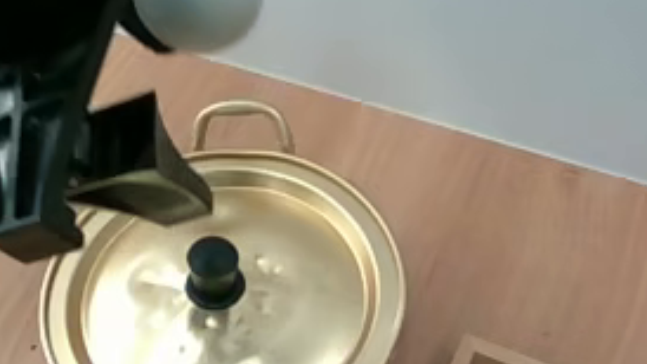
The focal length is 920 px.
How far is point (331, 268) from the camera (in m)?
0.428
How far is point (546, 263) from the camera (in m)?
0.498
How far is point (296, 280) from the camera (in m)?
0.425
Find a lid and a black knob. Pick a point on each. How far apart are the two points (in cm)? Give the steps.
Lid: at (227, 332), depth ~ 40.9 cm
Black knob: at (218, 284), depth ~ 40.4 cm
Gap in the image plane ~ 2.2 cm
Depth gap = 40.9 - 40.4 = 0.5 cm
Straight-line distance = sqrt(gap in the image plane**2 + depth gap**2) = sqrt(2.2**2 + 0.5**2) = 2.3 cm
